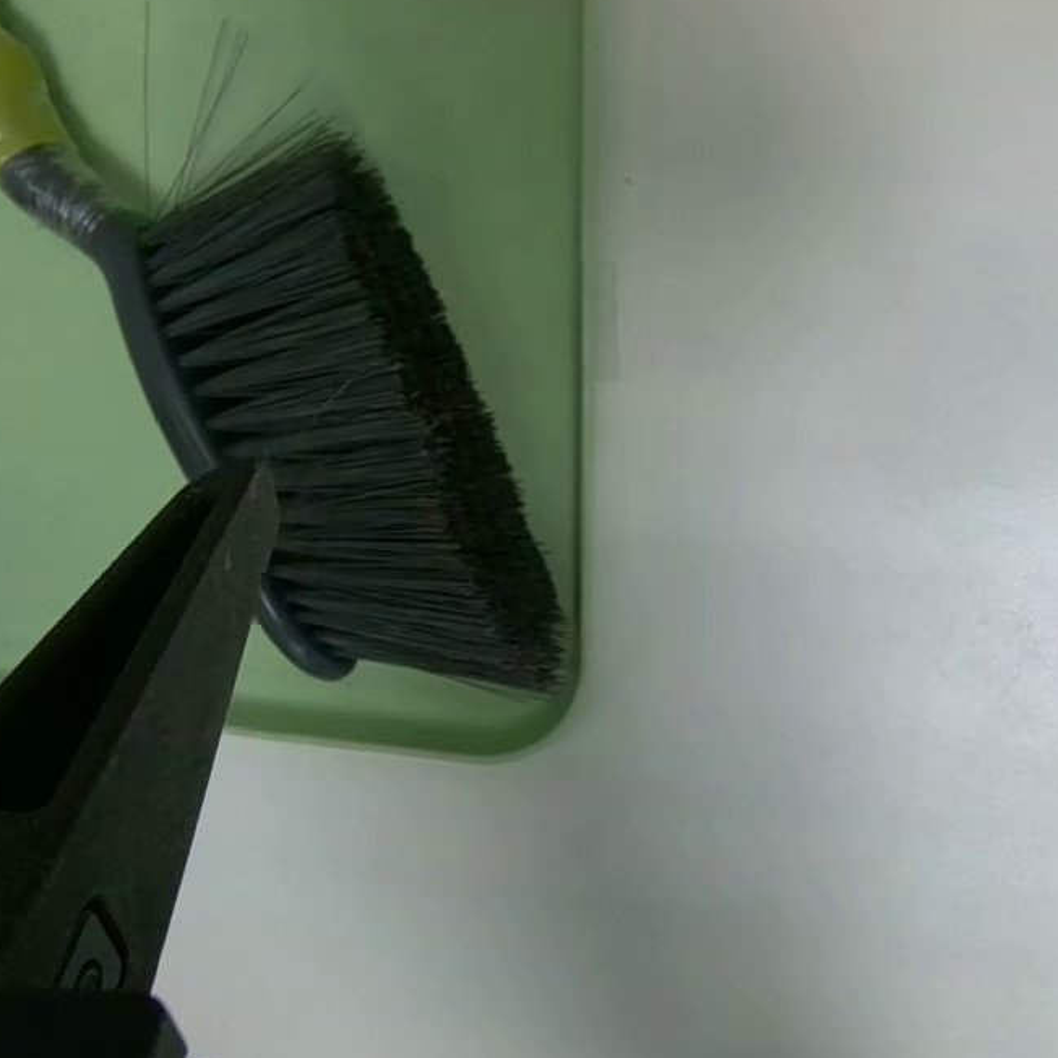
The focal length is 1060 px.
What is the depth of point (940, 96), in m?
0.26
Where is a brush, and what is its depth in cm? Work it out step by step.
Position in the image: (294, 352)
Edges: (131, 360), (388, 195)
Size in pixels = sqrt((388 - 131)^2 + (360 - 195)^2) = 305 px
Real size: about 7.9 cm
Distance from the camera = focal length * real size / size in pixels = 1060 * 7.9 / 305 = 27.5 cm
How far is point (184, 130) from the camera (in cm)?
29.2
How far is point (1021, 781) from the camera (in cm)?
29.0
